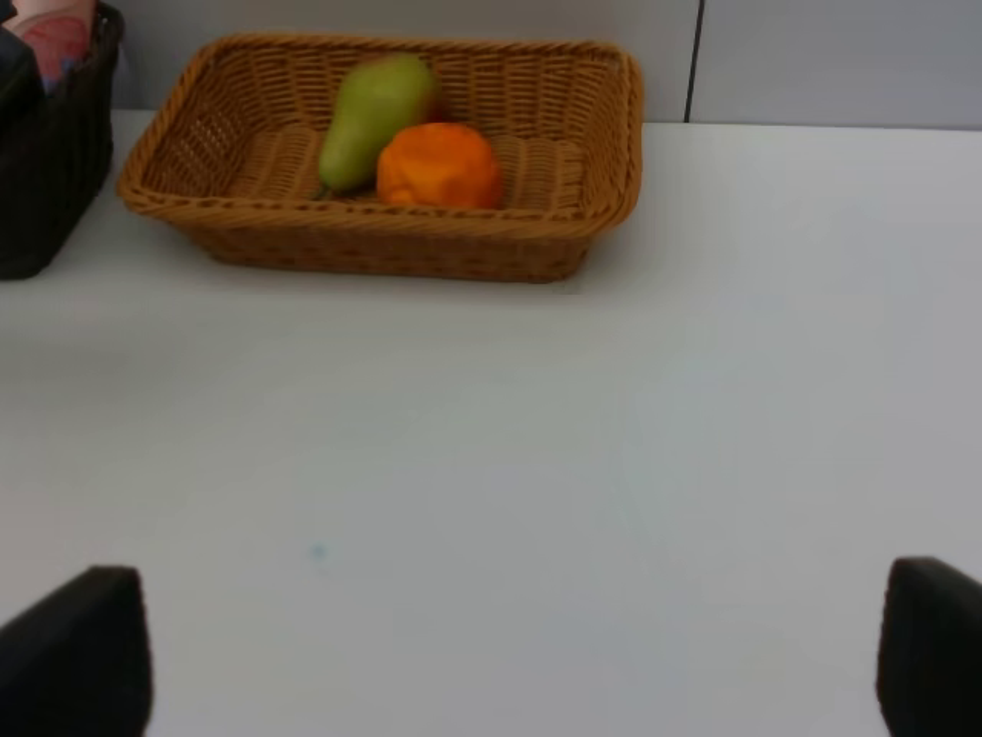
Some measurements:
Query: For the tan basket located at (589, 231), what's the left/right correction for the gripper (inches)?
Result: right by 2.0 in
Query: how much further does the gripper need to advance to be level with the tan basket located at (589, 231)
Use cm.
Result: approximately 38.7 cm
